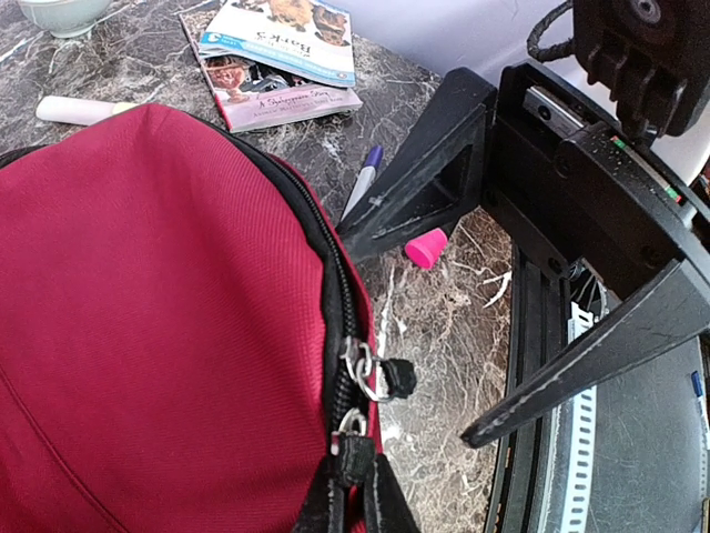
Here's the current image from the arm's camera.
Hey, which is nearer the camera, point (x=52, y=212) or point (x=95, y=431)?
point (x=95, y=431)

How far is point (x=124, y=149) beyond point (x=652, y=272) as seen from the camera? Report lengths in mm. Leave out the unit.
97

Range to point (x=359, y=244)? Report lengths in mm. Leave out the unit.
127

